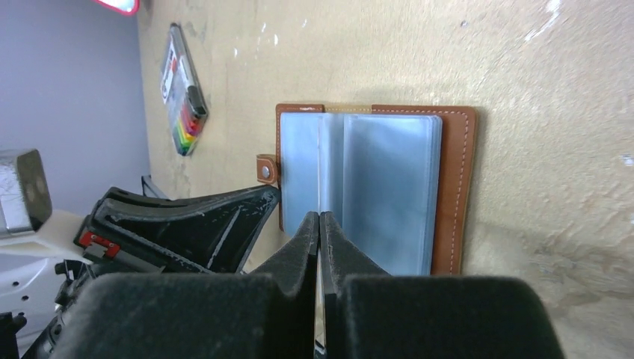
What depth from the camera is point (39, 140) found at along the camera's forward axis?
1.883ft

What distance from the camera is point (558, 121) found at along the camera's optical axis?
0.382ft

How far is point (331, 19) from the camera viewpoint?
0.652 ft

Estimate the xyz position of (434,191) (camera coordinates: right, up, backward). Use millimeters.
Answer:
(52, -3, -151)

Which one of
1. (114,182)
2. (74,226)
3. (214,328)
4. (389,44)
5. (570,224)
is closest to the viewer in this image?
(214,328)

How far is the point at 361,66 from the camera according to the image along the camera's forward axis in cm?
18.6

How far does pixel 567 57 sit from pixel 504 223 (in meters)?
0.066

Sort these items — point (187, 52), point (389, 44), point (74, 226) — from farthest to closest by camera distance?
point (187, 52), point (74, 226), point (389, 44)

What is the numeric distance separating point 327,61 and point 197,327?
200 mm

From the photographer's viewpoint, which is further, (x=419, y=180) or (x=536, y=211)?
(x=419, y=180)

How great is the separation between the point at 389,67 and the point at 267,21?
13.3 cm

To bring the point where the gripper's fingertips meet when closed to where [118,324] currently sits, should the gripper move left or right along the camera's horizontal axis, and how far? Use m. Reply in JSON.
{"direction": "left", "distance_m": 0.018}

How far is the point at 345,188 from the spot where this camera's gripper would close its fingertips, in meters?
0.052

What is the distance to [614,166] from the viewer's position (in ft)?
0.348

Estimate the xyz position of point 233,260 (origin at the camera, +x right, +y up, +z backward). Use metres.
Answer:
(-0.068, -0.057, -0.247)

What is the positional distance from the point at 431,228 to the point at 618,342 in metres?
0.075

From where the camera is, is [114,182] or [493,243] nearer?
[493,243]

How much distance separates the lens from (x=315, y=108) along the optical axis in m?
0.216

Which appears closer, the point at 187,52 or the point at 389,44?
the point at 389,44

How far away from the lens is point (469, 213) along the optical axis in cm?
14.7

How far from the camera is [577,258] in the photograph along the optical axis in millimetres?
117

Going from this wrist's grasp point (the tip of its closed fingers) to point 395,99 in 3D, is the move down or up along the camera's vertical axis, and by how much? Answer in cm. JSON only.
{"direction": "up", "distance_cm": 6.0}

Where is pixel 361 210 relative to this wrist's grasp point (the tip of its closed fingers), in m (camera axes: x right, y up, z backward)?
(0.024, 0.000, -0.039)

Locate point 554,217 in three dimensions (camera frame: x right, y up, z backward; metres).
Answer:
(0.087, -0.012, -0.121)

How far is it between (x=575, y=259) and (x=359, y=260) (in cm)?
8.8

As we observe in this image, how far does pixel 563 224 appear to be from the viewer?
0.391 feet

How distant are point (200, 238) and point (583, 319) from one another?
21.3 centimetres
